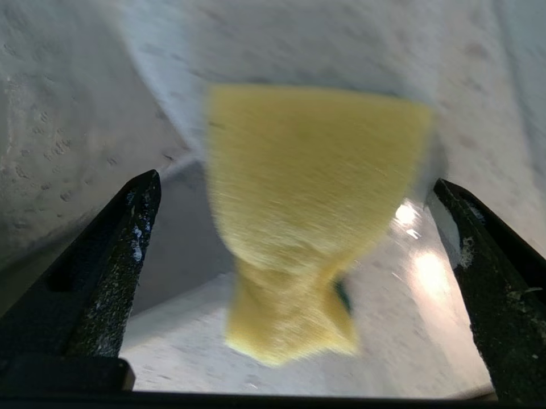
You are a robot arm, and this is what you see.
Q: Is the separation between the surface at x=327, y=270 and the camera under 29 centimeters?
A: yes
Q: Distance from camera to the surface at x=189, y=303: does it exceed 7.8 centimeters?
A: yes
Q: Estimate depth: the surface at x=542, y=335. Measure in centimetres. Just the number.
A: 7.0
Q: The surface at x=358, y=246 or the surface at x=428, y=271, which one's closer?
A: surface at x=358, y=246
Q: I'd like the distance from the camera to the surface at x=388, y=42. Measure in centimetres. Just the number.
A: 10.9
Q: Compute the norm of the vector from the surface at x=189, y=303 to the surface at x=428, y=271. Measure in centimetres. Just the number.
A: 10.1
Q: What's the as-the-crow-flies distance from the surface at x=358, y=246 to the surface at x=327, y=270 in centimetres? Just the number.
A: 1.3
